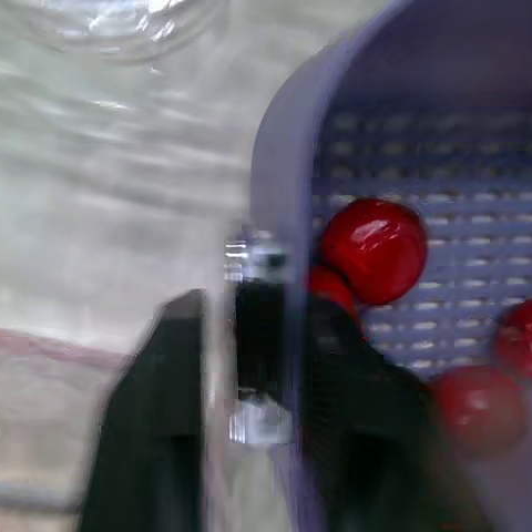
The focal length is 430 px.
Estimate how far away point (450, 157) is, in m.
0.130
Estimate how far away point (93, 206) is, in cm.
12.7
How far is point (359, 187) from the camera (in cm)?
13.0
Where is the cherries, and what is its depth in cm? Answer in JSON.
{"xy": [372, 249], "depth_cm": 11.6}
